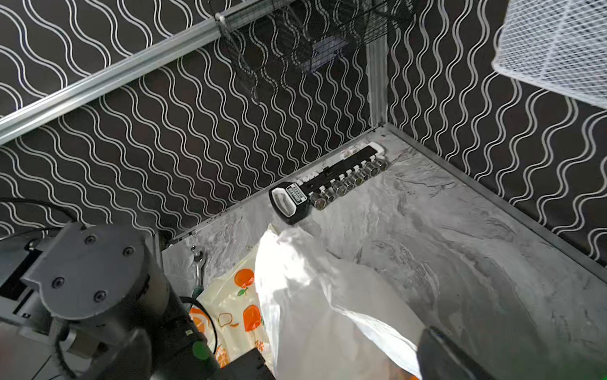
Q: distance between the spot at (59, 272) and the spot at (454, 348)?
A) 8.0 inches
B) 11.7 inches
A
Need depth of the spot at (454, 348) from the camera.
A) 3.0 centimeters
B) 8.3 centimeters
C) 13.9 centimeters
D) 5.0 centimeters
B
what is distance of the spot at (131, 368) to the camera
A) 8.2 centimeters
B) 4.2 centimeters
A
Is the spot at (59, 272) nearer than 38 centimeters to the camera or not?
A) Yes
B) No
A
